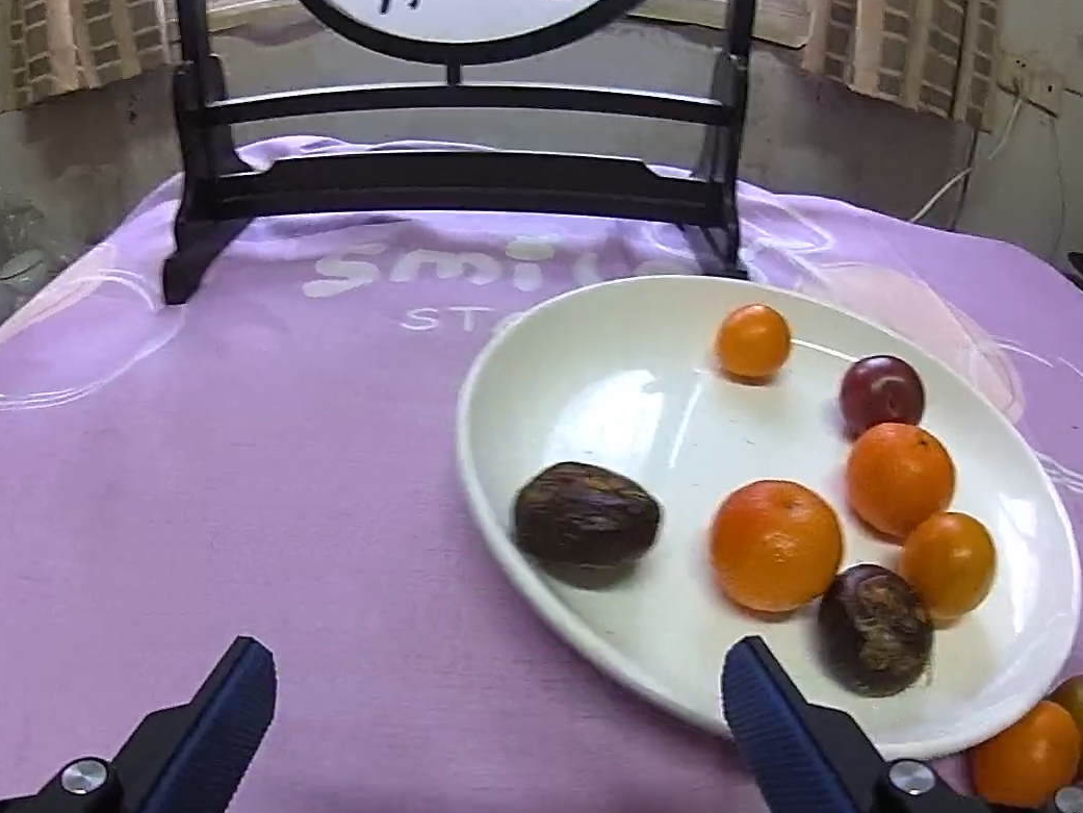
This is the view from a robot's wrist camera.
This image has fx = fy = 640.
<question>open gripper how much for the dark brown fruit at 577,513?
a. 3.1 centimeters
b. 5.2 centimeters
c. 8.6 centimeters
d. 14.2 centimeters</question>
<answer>a.</answer>
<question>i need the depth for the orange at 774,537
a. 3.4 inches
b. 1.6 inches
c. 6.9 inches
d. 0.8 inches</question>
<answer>c.</answer>
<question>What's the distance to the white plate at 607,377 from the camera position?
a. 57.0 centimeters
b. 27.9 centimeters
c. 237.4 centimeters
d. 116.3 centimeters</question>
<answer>b.</answer>
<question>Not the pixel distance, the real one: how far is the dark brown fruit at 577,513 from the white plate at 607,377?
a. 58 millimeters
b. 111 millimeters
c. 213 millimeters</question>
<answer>b.</answer>
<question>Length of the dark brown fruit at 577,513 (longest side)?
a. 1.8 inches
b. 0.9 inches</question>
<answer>a.</answer>
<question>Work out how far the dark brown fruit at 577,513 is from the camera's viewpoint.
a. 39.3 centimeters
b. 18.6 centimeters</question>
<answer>b.</answer>
